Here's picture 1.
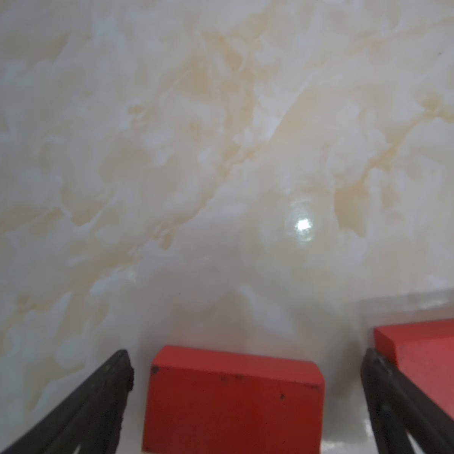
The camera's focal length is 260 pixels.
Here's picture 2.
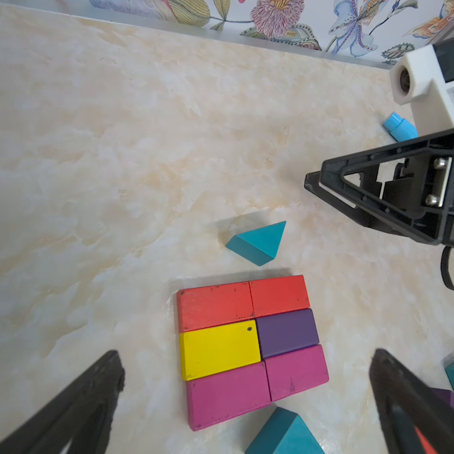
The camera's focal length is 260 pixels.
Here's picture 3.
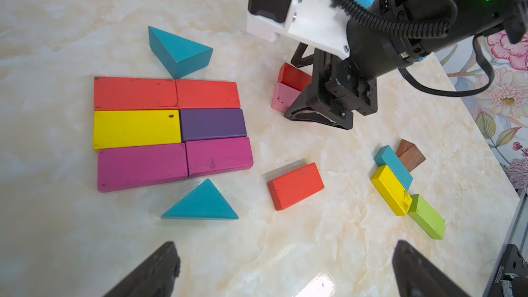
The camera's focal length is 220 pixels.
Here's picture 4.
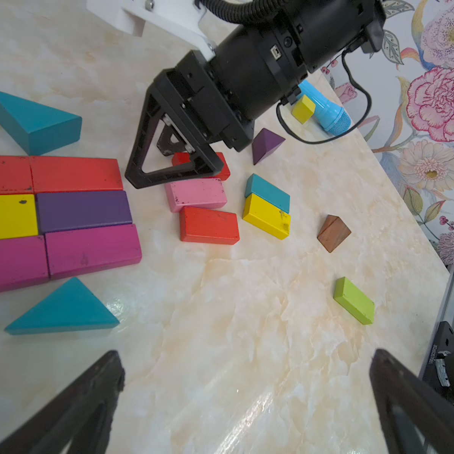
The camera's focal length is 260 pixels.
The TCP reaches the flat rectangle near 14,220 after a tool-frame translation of 15.5 cm left, 1.2 cm up and 8.9 cm forward.
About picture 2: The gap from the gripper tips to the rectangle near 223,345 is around 10.8 cm.
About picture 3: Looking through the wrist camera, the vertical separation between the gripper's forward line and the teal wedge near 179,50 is 5.6 cm up.
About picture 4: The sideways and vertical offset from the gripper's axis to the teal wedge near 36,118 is 15.7 cm left and 6.7 cm up.
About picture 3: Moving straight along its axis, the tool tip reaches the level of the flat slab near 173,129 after 11.2 cm.
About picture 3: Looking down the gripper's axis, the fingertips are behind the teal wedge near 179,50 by 15.5 cm.
